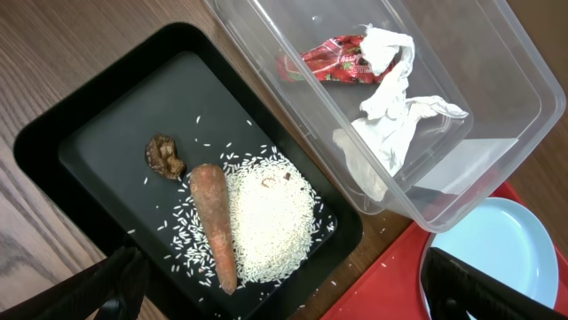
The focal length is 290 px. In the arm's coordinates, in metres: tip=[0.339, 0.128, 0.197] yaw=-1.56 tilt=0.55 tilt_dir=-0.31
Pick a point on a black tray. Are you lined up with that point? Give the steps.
Black tray: pixel (53, 152)
Spot straight below the gripper: (244, 206)
Error right in the image ≈ -0.175 m
Error up in the image ≈ 0.050 m
Image right, in the arm's axes = (cos(yaw), sin(yaw)) = (cos(-1.56), sin(-1.56)) = (0.011, -1.000)
Image up, in the arm's axes = (-sin(yaw), cos(yaw)) = (1.000, 0.011)
Move = error right × image right + error up × image up = -0.175 × (0.011, -1.000) + 0.050 × (1.000, 0.011) = (0.048, 0.176) m
Target = tip + move = (0.339, 0.128) + (0.048, 0.176) = (0.387, 0.304) m
Distance to move = √(0.048² + 0.176²) = 0.182 m
Lined up (within 0.02 m)? 0.182 ≥ 0.02, so no
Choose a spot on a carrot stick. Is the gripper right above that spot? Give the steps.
Carrot stick: pixel (216, 221)
Spot straight below the gripper: (244, 206)
Error right in the image ≈ -0.026 m
Error up in the image ≈ -0.012 m
Image right, in the arm's axes = (cos(yaw), sin(yaw)) = (cos(-1.56), sin(-1.56)) = (0.011, -1.000)
Image up, in the arm's axes = (-sin(yaw), cos(yaw)) = (1.000, 0.011)
Move = error right × image right + error up × image up = -0.026 × (0.011, -1.000) + (-0.012) × (1.000, 0.011) = (-0.012, 0.026) m
Target = tip + move = (0.339, 0.128) + (-0.012, 0.026) = (0.327, 0.154) m
Distance to move = √((-0.012)² + 0.026²) = 0.029 m
Lined up (within 0.02 m)? 0.029 ≥ 0.02, so no
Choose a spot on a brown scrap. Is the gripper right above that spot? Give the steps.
Brown scrap: pixel (164, 156)
Spot straight below the gripper: (244, 206)
Error right in the image ≈ -0.074 m
Error up in the image ≈ 0.048 m
Image right, in the arm's axes = (cos(yaw), sin(yaw)) = (cos(-1.56), sin(-1.56)) = (0.011, -1.000)
Image up, in the arm's axes = (-sin(yaw), cos(yaw)) = (1.000, 0.011)
Move = error right × image right + error up × image up = -0.074 × (0.011, -1.000) + 0.048 × (1.000, 0.011) = (0.047, 0.075) m
Target = tip + move = (0.339, 0.128) + (0.047, 0.075) = (0.386, 0.203) m
Distance to move = √(0.047² + 0.075²) = 0.089 m
Lined up (within 0.02 m)? 0.089 ≥ 0.02, so no
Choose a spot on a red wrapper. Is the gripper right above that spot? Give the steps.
Red wrapper: pixel (333, 60)
Spot straight below the gripper: (244, 206)
Error right in the image ≈ 0.090 m
Error up in the image ≈ 0.154 m
Image right, in the arm's axes = (cos(yaw), sin(yaw)) = (cos(-1.56), sin(-1.56)) = (0.011, -1.000)
Image up, in the arm's axes = (-sin(yaw), cos(yaw)) = (1.000, 0.011)
Move = error right × image right + error up × image up = 0.090 × (0.011, -1.000) + 0.154 × (1.000, 0.011) = (0.155, -0.088) m
Target = tip + move = (0.339, 0.128) + (0.155, -0.088) = (0.494, 0.040) m
Distance to move = √(0.155² + (-0.088)²) = 0.178 m
Lined up (within 0.02 m)? 0.178 ≥ 0.02, so no
